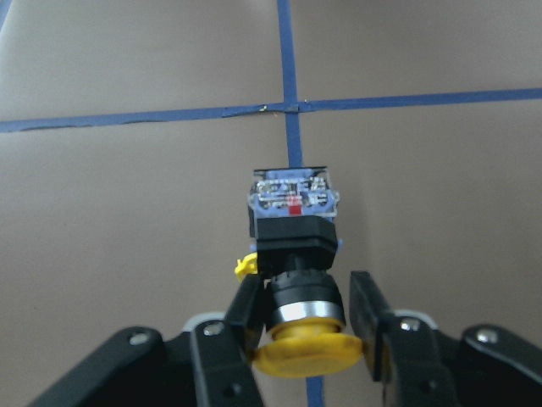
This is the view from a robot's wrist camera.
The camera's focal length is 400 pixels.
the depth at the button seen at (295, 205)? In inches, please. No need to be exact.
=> Approximately 7 inches.
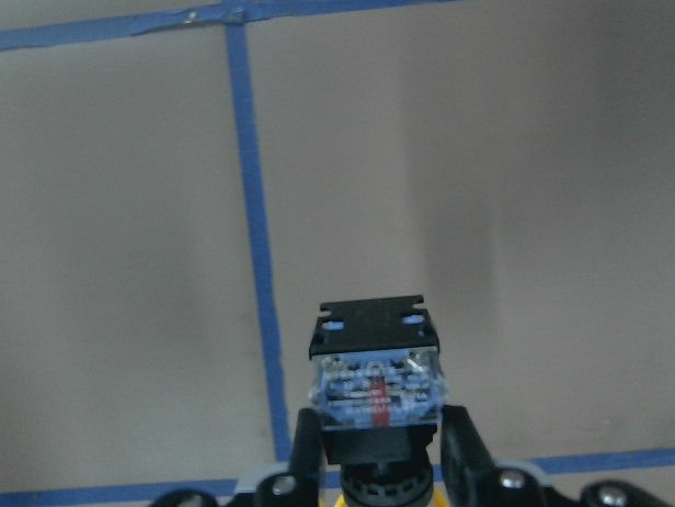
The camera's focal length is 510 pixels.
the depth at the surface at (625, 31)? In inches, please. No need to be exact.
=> Approximately 9 inches.
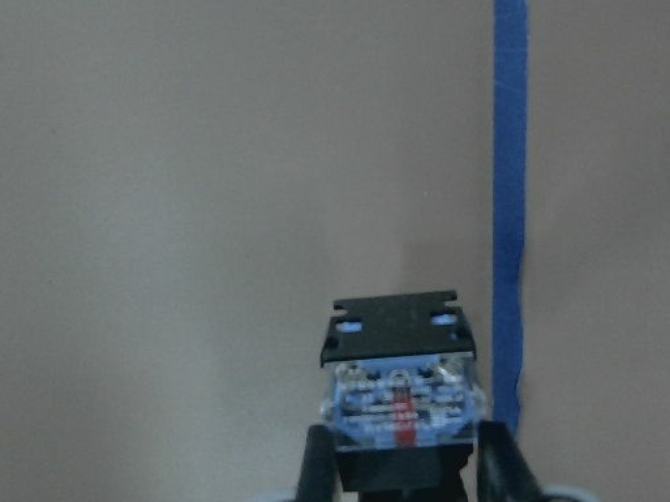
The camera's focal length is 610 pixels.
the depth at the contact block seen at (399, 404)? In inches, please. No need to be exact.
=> Approximately 5 inches.
